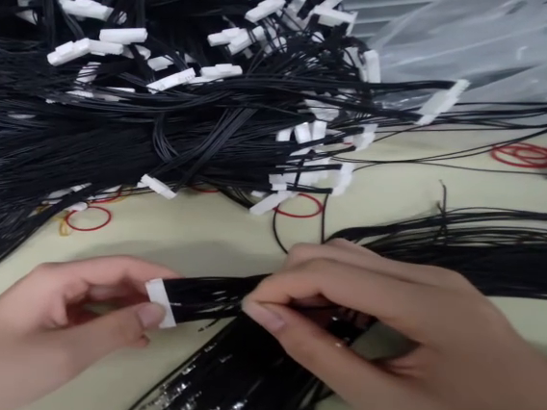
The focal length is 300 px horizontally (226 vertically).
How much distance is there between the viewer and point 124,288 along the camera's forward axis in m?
0.152

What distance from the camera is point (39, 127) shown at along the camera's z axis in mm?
178

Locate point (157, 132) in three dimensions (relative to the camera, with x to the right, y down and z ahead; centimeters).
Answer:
(-8.3, -7.4, 22.0)

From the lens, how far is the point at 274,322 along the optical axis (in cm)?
13.3

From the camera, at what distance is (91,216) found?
0.696ft

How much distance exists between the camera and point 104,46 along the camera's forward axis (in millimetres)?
176

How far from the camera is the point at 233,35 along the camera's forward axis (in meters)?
0.232

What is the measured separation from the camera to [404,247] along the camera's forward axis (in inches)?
9.91

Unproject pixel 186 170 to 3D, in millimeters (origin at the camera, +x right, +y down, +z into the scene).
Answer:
(-62, -35, 230)

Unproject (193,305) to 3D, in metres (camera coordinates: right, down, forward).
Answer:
(-0.038, 0.067, 0.153)

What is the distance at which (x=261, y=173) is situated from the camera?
25.4cm

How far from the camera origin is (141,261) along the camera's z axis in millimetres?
140

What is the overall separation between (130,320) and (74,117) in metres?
0.195
